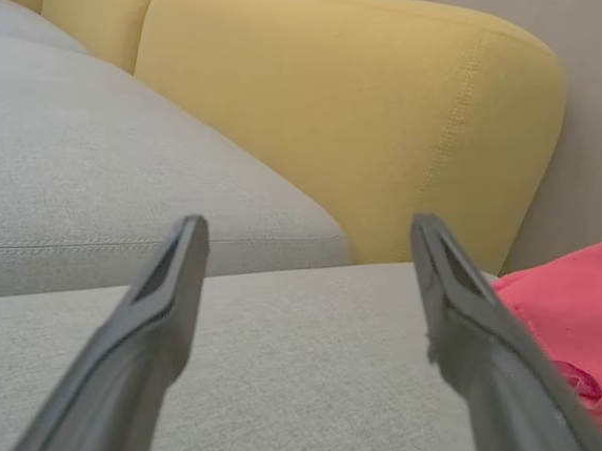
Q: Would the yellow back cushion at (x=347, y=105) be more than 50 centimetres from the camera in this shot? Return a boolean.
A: True
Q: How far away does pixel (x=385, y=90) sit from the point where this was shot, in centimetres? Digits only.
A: 73.1
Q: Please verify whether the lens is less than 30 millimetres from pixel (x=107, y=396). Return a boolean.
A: False
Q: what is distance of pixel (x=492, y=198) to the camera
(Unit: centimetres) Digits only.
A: 76.2
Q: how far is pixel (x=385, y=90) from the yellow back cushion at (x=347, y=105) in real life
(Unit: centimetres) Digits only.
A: 7.6
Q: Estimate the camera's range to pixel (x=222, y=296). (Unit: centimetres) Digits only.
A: 37.8
